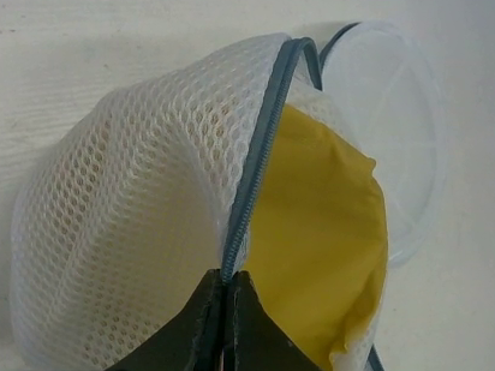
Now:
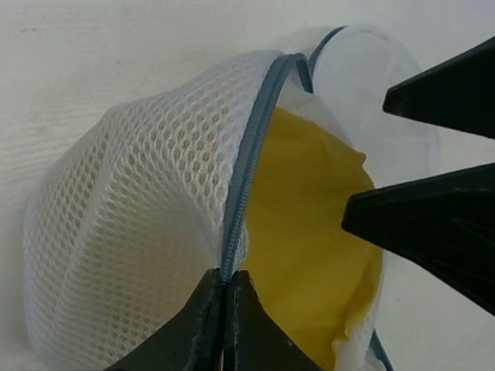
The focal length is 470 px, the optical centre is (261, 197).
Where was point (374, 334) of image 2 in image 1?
[372, 348]
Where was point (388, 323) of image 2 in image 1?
[387, 336]
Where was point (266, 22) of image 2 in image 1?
[264, 20]
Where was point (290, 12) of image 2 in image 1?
[290, 9]
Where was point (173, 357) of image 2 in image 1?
on the gripper
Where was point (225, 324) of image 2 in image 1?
on the gripper
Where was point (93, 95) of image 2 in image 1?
[77, 102]
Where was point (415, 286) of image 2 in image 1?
[414, 296]
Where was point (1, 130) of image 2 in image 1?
out of view
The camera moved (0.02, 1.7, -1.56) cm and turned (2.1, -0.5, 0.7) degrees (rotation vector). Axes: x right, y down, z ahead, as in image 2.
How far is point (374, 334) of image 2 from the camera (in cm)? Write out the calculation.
Same point in image 1: (372, 348)
Lens distortion: small
Corrected for the turn = (372, 348) rotated by (-2.1, 0.5, -0.7) degrees = (380, 366)
Disparity in y = 366 - 334 = 32 px
Pixels from centre = 366 - 197 = 169 px
Depth = (focal length * move down - pixels from centre * move ahead) / disparity = (470 * 1.7 - 169 * (-1.56)) / 32 = (799 - (-263.64)) / 32 = 1062.64 / 32 = 33.2 cm
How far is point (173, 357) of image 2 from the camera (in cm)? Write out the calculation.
Same point in image 1: it moves with the camera, so can't triangulate
Depth ~ 8.1 cm
